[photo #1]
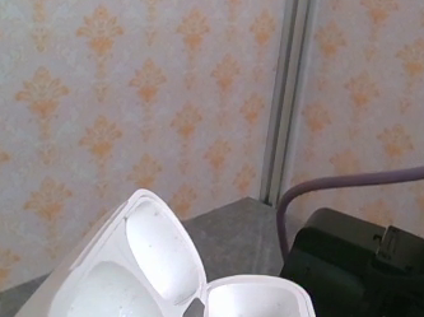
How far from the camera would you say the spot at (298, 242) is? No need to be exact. Roughly 31 cm.
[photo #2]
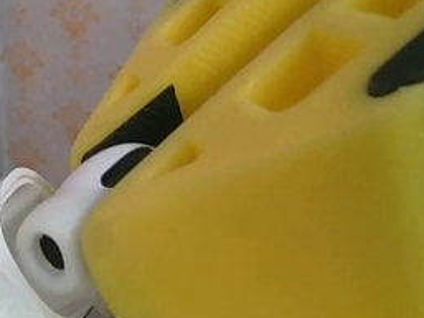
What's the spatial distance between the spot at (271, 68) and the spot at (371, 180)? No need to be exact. Roughly 2 cm.
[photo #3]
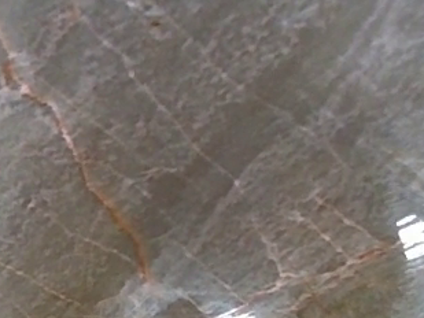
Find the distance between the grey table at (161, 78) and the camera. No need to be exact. Roughly 7 cm.
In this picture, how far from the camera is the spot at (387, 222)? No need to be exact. Roughly 8 cm.
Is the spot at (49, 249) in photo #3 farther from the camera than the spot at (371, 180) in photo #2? Yes.
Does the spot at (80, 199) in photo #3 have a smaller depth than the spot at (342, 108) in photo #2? No.
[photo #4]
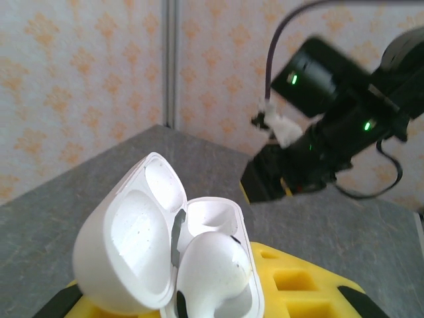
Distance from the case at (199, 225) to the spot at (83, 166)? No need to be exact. Roughly 58 cm.
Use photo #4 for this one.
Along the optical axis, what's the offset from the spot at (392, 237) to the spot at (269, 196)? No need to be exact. Roughly -17 cm.
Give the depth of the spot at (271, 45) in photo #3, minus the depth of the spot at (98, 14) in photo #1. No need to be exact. -50 cm.
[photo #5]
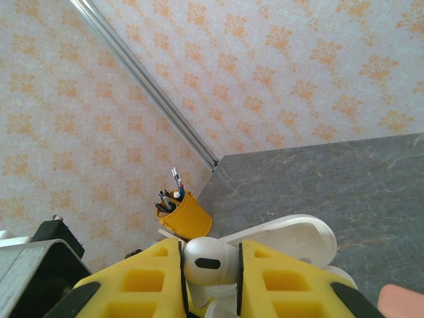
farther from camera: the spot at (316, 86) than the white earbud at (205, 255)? Yes.
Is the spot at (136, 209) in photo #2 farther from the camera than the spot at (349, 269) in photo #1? No.
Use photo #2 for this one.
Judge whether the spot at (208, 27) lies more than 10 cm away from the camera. No.
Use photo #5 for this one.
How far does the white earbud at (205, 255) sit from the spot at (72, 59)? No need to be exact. Roughly 75 cm.
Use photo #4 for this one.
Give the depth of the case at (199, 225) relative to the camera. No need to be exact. Roughly 9 cm.
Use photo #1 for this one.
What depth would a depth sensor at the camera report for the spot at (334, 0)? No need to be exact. Roughly 77 cm.
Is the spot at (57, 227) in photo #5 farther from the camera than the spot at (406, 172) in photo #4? No.
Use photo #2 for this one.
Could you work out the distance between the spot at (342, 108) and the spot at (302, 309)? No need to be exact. Roughly 2 cm.
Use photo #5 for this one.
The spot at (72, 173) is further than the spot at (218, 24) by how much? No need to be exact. Roughly 9 cm.
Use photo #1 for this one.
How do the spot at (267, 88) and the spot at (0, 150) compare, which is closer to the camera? The spot at (0, 150).
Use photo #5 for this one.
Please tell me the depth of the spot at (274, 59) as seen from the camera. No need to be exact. Roughly 55 cm.
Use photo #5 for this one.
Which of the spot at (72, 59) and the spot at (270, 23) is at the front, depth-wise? The spot at (270, 23).
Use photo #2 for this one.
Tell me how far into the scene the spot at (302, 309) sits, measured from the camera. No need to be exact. Roughly 6 cm.
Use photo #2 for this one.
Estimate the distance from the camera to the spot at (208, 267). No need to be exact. Roughly 6 cm.
